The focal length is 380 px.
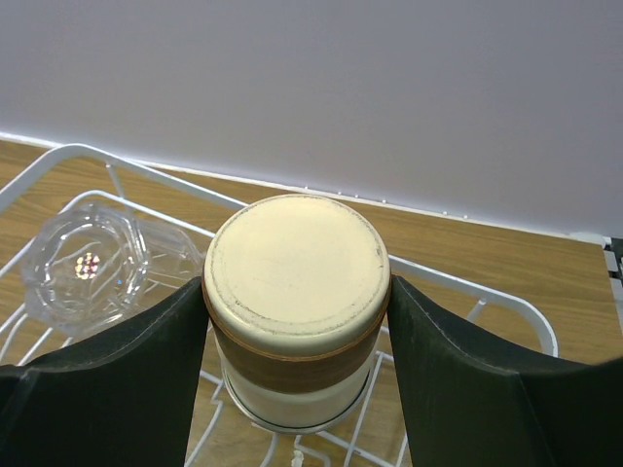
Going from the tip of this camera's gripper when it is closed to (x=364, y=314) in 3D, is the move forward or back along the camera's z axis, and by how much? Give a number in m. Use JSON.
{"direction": "back", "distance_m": 0.030}

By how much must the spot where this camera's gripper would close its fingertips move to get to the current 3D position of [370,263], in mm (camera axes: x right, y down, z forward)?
(25, -10, -19)

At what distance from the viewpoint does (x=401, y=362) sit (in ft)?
0.409

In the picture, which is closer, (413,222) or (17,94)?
(413,222)

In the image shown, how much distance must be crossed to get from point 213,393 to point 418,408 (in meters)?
0.200

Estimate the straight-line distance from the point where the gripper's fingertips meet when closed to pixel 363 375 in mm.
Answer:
44

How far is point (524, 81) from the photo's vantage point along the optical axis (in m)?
0.254

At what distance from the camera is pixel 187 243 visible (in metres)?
0.232

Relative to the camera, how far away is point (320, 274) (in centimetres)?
12.7

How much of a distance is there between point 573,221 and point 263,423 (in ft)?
1.067

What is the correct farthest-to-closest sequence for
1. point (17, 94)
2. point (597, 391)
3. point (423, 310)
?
point (17, 94)
point (423, 310)
point (597, 391)

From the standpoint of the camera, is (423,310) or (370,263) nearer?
(423,310)

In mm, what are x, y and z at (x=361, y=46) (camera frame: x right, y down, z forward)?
(32, -130, 260)

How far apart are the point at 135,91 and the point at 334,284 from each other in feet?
1.004

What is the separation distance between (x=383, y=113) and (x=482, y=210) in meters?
0.136

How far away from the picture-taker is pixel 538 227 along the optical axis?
35.2 cm

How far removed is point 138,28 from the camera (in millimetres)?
287

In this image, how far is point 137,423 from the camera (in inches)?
3.39

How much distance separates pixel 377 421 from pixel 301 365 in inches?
6.68

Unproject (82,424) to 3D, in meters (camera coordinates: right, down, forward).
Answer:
(-0.041, 0.033, 0.066)

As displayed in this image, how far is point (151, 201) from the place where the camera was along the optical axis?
1.201 ft

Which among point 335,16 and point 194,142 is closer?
point 335,16

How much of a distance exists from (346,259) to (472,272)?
228mm

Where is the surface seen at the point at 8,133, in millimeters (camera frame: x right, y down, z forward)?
(-343, -114, 423)

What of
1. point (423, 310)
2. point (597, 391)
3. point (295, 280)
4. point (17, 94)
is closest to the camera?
point (597, 391)

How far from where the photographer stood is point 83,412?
0.066m

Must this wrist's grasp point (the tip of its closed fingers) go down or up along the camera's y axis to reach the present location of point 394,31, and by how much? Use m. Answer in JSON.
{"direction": "up", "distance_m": 0.153}
